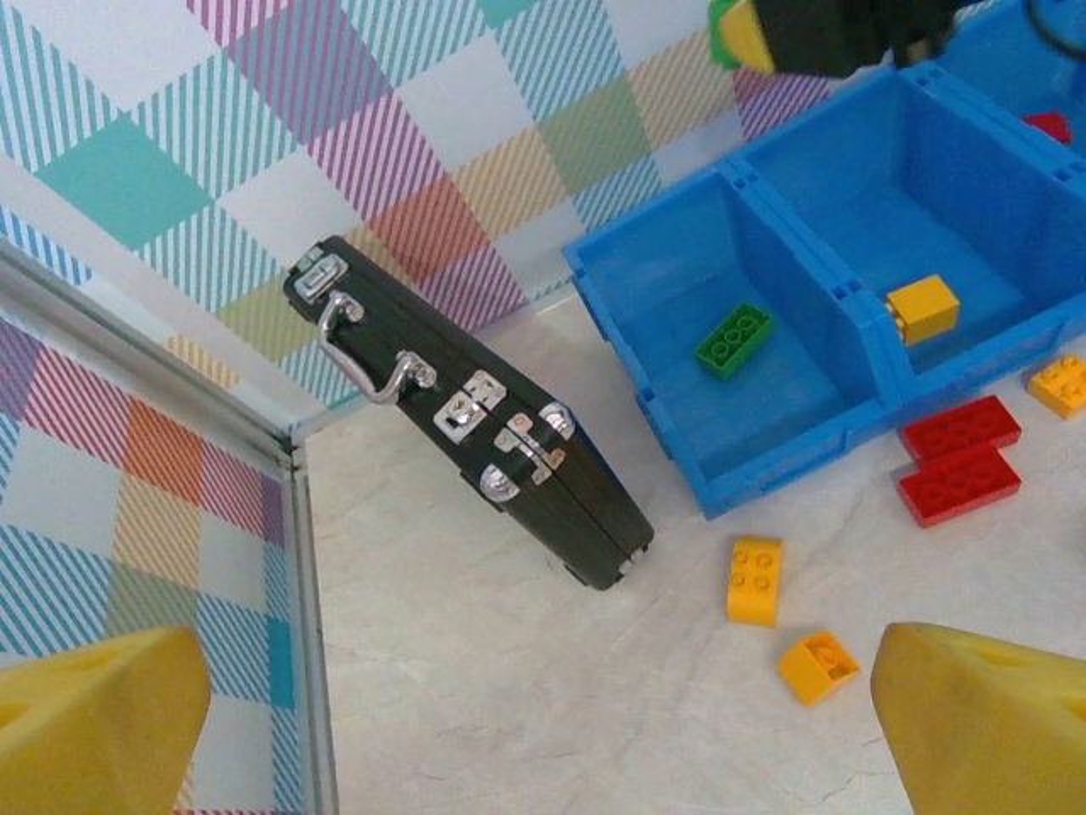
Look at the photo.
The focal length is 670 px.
Give me a length estimate for the black case near (492,442). Measure in mm. Number only.
339

Width of the black case near (492,442) please. Measure in mm. Number only.
62

